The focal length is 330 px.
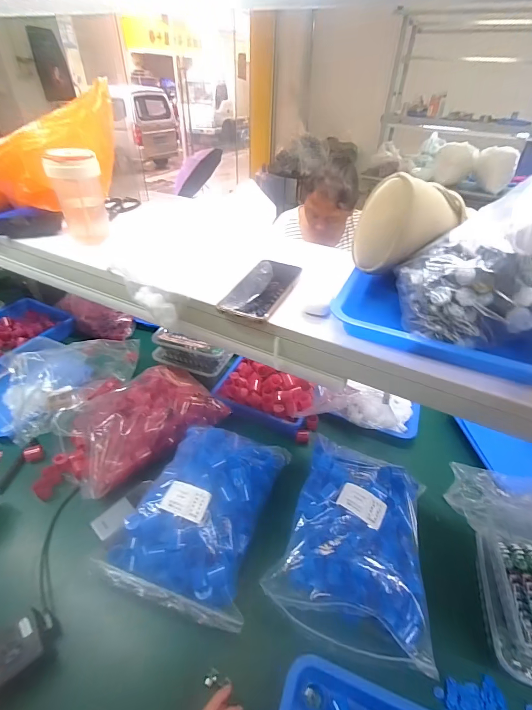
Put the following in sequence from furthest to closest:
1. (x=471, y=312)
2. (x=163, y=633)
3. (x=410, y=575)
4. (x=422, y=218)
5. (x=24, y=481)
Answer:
(x=24, y=481) → (x=163, y=633) → (x=410, y=575) → (x=422, y=218) → (x=471, y=312)

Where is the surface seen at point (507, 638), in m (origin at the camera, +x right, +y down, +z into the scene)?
(0.363, 0.426, 0.503)

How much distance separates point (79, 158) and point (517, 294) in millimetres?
661

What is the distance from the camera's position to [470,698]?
1.592 feet

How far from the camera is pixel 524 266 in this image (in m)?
0.350

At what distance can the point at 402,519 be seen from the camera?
0.609 meters

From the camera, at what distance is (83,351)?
0.980m

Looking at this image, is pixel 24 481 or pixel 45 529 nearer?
pixel 45 529

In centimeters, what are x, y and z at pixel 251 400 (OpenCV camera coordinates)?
(-3.5, 11.1, 81.9)

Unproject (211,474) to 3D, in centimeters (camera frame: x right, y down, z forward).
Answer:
(-10.1, 22.0, 61.6)

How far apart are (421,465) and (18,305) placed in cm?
133.4

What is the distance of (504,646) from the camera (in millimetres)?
497

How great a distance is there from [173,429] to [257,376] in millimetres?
254

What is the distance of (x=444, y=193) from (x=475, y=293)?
195 millimetres

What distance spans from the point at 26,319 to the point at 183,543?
972 millimetres

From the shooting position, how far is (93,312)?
1.072 meters

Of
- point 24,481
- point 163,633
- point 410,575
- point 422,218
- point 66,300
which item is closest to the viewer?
point 422,218

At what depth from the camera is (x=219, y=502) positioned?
0.584 m

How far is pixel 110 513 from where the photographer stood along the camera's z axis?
2.056 feet

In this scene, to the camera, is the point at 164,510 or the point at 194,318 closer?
the point at 194,318

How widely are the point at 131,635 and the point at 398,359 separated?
25.77 inches

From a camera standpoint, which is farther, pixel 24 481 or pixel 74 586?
pixel 24 481

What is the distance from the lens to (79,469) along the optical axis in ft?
2.334
